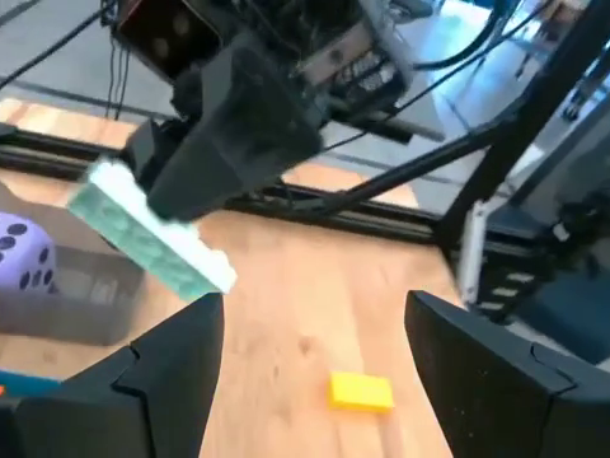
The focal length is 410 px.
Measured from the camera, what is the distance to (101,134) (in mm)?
641

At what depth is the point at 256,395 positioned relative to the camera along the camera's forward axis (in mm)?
415

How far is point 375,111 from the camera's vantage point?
186mm

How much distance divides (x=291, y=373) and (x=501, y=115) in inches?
16.99

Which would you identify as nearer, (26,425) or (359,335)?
(26,425)

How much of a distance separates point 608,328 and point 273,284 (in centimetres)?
109.1

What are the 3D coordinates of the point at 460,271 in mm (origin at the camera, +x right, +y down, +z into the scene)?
(238, 66, 650)

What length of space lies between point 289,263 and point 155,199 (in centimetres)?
43.4

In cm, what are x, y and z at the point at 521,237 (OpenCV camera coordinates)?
(39.2, 1.5, 77.6)

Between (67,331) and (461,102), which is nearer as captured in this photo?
(67,331)

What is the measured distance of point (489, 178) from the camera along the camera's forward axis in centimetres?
61.6

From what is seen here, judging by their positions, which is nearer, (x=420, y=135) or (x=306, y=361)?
(x=306, y=361)

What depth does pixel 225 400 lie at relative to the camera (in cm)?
40.0

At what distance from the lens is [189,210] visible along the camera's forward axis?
149 mm

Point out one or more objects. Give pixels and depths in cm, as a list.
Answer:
- grey tray (55, 305): 34.6 cm

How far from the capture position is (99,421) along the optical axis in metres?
0.04

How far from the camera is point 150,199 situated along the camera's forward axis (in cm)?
14.0

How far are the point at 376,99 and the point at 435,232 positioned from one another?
551 mm
